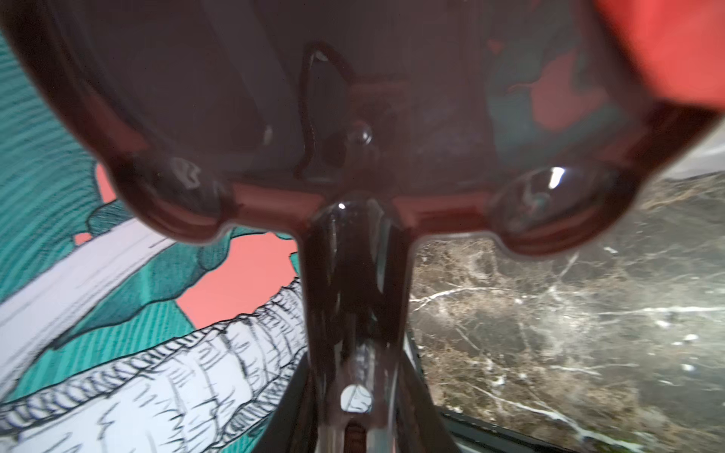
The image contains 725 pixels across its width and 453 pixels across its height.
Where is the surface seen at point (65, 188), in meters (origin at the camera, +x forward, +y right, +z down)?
(0.243, -0.278, -0.028)

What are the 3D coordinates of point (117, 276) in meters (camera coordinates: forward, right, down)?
(0.256, -0.240, 0.054)

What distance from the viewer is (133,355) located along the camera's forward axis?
0.833ft

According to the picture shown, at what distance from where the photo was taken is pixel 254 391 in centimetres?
32.5

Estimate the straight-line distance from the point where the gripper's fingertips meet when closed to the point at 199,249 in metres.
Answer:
0.289

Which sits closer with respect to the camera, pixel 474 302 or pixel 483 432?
pixel 474 302

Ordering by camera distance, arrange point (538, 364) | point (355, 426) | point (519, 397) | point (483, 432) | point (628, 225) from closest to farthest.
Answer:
point (355, 426)
point (628, 225)
point (538, 364)
point (519, 397)
point (483, 432)

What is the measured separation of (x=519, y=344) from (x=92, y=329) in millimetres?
495

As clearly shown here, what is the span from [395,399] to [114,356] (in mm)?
312

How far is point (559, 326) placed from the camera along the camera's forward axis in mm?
319

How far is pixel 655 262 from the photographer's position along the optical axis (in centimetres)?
25.3

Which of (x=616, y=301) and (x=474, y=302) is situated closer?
(x=616, y=301)

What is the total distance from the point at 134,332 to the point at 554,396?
50.9 cm

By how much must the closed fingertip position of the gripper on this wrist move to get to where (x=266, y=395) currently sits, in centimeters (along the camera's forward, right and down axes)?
(24.1, -11.6, 16.6)

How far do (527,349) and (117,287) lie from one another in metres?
0.497

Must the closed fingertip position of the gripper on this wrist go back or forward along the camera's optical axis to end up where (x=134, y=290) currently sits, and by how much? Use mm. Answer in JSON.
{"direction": "forward", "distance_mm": 169}

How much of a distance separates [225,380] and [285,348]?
0.265 ft

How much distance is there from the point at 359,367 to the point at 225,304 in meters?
0.307

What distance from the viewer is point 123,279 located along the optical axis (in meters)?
0.259

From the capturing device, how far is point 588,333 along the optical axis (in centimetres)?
30.2

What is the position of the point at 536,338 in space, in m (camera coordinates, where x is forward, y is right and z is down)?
(0.340, 0.242, 0.149)

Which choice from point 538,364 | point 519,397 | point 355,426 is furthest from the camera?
point 519,397

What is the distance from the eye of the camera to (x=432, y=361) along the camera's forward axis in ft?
1.515

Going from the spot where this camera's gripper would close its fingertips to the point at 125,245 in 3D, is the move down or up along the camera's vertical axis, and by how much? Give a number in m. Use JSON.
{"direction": "up", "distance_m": 0.025}

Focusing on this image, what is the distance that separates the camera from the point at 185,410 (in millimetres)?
273

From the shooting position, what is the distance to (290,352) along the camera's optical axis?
369 millimetres

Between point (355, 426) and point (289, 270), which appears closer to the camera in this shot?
point (355, 426)
